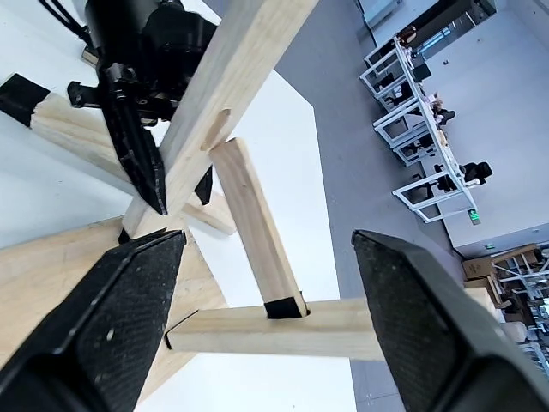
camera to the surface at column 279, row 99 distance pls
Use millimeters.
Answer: Estimated at 552 millimeters.
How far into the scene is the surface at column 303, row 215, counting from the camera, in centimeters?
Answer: I'd estimate 45.9 centimeters.
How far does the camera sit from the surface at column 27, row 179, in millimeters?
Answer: The camera is 207 millimeters from the surface at column 27, row 179.
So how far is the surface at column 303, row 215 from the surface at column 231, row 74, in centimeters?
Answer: Estimated: 34.2 centimeters.
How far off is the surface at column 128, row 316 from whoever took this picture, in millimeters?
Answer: 66 millimeters from the camera.
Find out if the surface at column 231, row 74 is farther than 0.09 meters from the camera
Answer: yes
